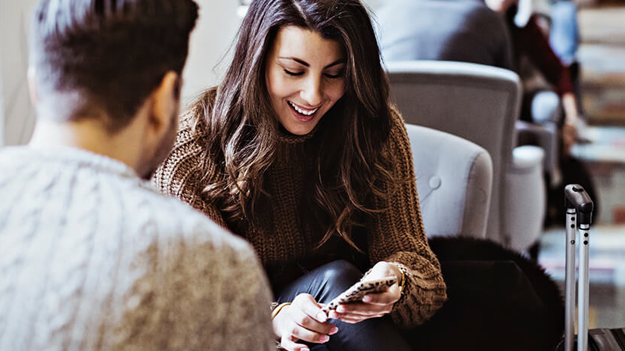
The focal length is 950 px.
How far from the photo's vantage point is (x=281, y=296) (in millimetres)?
1843

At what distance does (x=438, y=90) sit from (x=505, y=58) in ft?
2.67

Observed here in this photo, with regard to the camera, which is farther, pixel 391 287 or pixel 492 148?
pixel 492 148

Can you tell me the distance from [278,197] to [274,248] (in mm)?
105

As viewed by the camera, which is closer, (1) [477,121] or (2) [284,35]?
(2) [284,35]

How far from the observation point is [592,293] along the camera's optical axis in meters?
3.58

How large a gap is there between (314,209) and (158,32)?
39.5 inches

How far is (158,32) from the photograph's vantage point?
0.97 m

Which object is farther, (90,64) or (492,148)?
(492,148)

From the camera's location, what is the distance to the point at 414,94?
2.85 meters

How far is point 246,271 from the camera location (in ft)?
3.09

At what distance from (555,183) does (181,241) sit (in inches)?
138

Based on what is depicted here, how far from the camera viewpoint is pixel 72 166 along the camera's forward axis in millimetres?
922

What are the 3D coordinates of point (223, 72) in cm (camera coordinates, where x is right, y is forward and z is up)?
(-20, 212, 23)

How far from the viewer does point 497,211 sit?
3014mm

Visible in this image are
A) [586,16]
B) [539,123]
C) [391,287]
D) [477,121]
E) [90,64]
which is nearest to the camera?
[90,64]

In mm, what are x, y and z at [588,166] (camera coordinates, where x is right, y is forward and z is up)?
(1678, 5715, 53)

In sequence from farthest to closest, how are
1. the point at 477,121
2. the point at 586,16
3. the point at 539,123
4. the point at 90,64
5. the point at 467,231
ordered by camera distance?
1. the point at 586,16
2. the point at 539,123
3. the point at 477,121
4. the point at 467,231
5. the point at 90,64

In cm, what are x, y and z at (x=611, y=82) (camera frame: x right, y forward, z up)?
(293, 918, 91)

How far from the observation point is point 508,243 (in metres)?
3.06

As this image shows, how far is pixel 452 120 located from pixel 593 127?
4.34m

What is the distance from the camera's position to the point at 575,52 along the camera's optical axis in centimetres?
601

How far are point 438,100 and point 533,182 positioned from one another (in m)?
0.48
